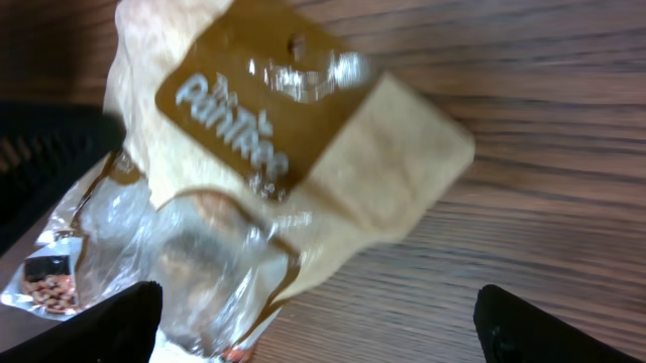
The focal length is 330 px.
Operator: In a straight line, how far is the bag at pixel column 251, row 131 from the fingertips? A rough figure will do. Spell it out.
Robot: Sixty-nine millimetres.
